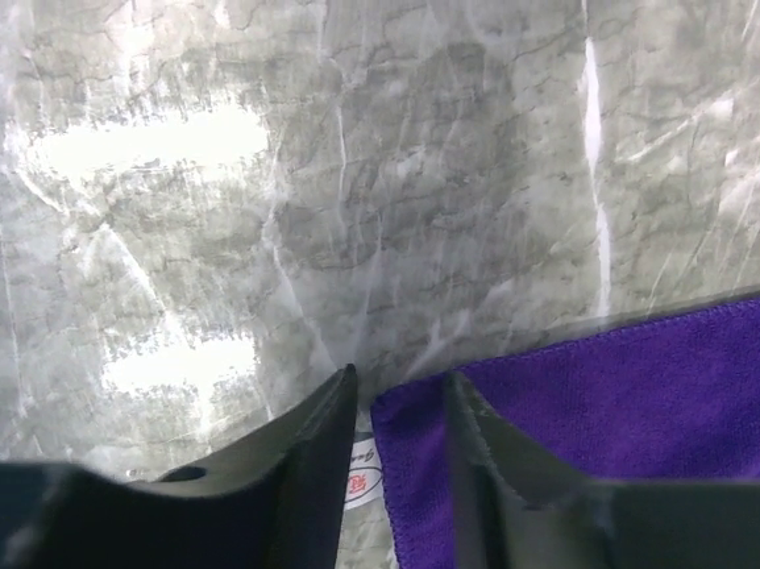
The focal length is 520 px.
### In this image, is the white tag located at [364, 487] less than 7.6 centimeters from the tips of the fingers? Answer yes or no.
Yes

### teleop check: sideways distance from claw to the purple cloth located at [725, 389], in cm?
From here, 11.2 centimeters to the right.

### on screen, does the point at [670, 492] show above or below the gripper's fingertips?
The point at [670, 492] appears below the gripper's fingertips in the image.

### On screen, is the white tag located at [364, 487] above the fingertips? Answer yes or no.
No.

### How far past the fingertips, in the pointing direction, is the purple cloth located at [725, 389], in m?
0.015 meters or so.

